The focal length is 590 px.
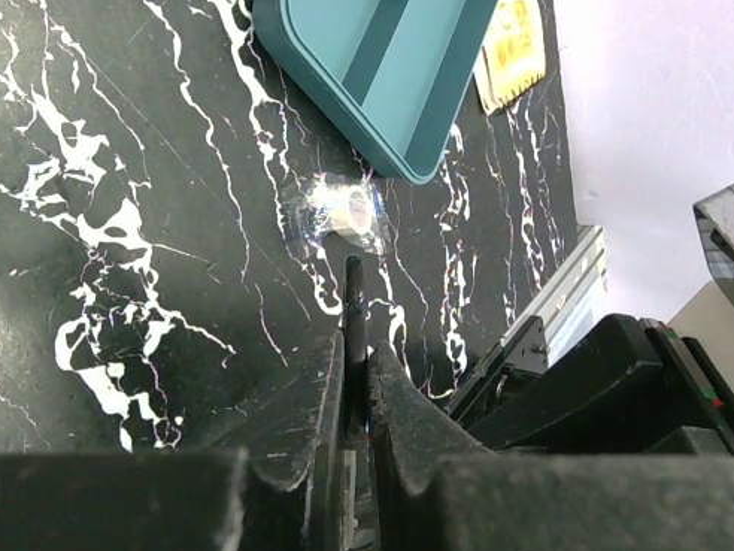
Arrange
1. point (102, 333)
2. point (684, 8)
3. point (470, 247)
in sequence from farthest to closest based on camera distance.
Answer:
1. point (684, 8)
2. point (470, 247)
3. point (102, 333)

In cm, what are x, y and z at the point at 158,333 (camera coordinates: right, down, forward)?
(-9.5, 2.6, 26.5)

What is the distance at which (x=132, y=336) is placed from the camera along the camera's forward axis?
0.26 metres

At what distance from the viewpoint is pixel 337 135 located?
0.35 metres

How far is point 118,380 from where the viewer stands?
9.92 inches

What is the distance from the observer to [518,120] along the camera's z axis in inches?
20.68

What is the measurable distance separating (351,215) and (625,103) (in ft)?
1.39

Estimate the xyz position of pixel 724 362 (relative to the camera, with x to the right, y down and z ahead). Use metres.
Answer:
(0.109, 0.026, 0.178)

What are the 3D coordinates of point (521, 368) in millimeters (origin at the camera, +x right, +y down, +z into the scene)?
(145, 87, 552)

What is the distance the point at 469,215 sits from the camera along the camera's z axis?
0.47m

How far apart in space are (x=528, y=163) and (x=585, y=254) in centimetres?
18.9

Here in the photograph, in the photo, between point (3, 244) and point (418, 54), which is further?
point (418, 54)

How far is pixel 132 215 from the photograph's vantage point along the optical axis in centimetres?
25.0

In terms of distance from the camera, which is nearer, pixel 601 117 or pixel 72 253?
pixel 72 253

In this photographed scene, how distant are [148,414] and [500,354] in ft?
1.16

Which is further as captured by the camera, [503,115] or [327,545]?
[503,115]

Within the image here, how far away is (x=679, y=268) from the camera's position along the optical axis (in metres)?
0.68

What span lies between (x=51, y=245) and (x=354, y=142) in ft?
0.59

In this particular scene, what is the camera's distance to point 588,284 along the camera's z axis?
0.70 m

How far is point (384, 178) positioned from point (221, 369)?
16.5 centimetres

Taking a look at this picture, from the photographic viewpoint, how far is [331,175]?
12.39 inches

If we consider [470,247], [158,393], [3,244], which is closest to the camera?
[3,244]

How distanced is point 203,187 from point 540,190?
1.286 feet
